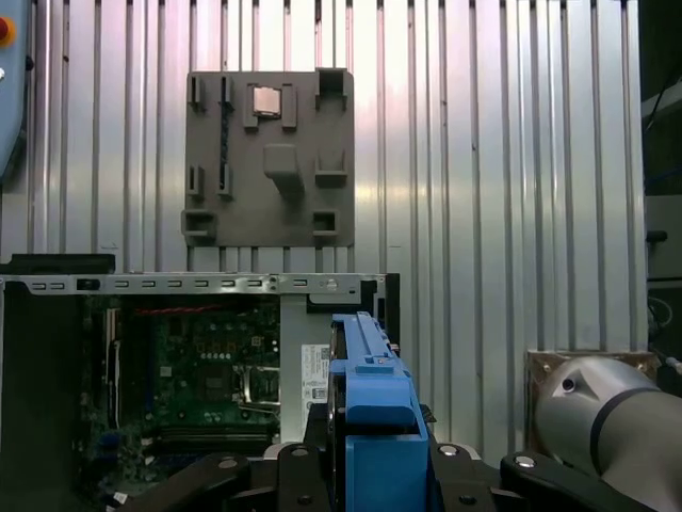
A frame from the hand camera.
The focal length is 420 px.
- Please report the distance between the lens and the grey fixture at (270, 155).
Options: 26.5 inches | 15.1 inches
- 15.1 inches
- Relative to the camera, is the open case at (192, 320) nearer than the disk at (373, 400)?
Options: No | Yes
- No
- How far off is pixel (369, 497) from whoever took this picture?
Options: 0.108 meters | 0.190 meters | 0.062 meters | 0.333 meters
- 0.108 meters
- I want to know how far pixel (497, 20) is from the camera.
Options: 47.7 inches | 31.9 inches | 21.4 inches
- 21.4 inches
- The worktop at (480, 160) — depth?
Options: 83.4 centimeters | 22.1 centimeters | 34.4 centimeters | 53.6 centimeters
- 53.6 centimeters
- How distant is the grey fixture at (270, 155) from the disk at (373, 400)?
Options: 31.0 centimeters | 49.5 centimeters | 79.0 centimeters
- 31.0 centimeters
